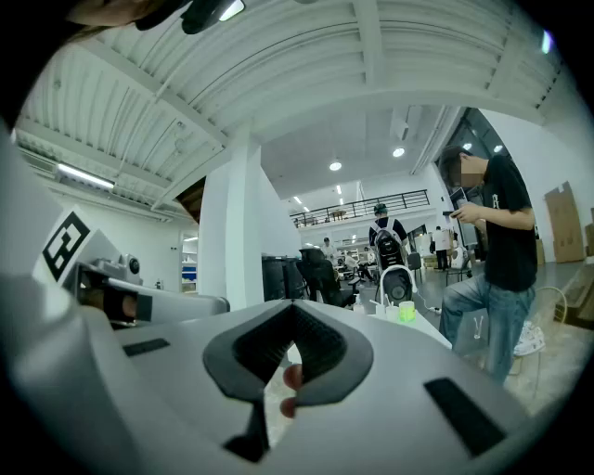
How far is the green cup from where the picture was taken? Give it in metres. Reply in plain English.
=> The photo places the green cup at a depth of 0.63m.
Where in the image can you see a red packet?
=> I can't tell, because I don't see any red packet.
